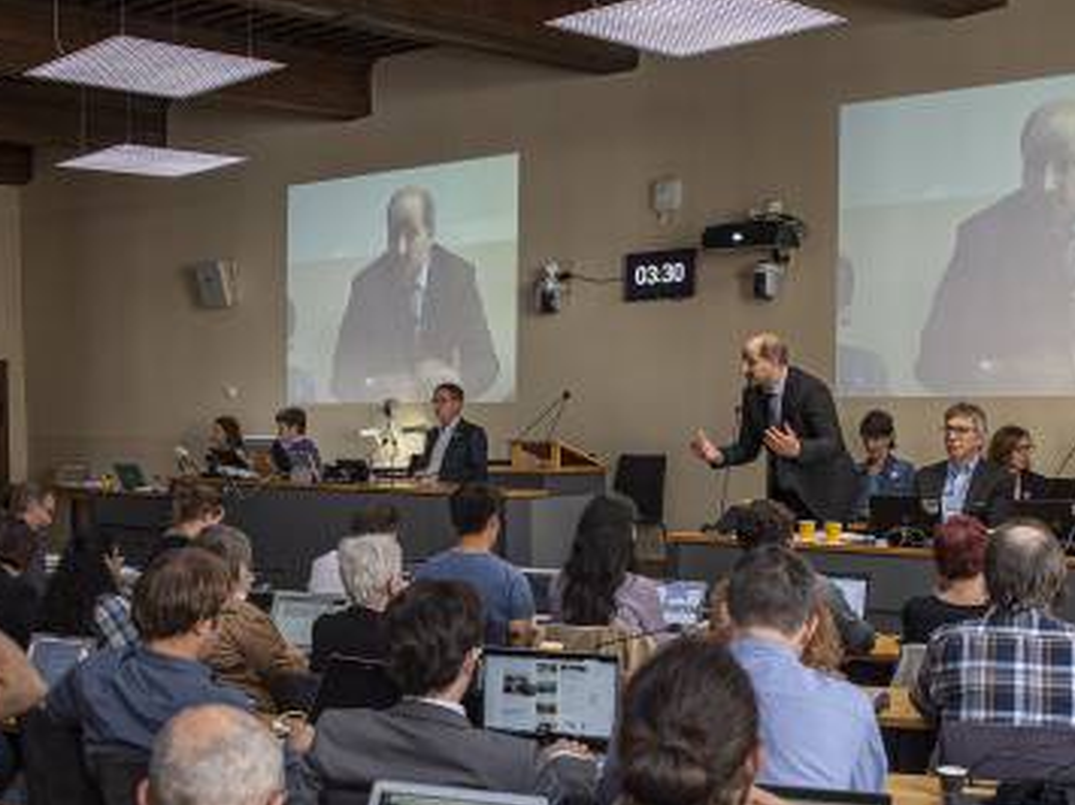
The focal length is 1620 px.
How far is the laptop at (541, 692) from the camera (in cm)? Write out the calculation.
Opposite edges: (479, 687), (618, 702)
Physical size ≈ 36.7 cm
Apparent size = √((618 − 479)² + (702 − 687)²) = 140 px
Distance from the camera = focal length × physical size ÷ apparent size = 1620 × 36.7 ÷ 140 = 424.7 cm
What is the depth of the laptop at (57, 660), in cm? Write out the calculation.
Opposite edges: (27, 650), (94, 649)
Physical size ≈ 21.0 cm
Apparent size = √((94 − 27)² + (650 − 649)²) = 67 px
Distance from the camera = focal length × physical size ÷ apparent size = 1620 × 21.0 ÷ 67 = 507.8 cm
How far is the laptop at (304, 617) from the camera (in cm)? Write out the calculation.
Opposite edges: (337, 598), (296, 650)
Physical size ≈ 23.8 cm
Apparent size = √((337 − 296)² + (650 − 598)²) = 66 px
Distance from the camera = focal length × physical size ÷ apparent size = 1620 × 23.8 ÷ 66 = 584.2 cm
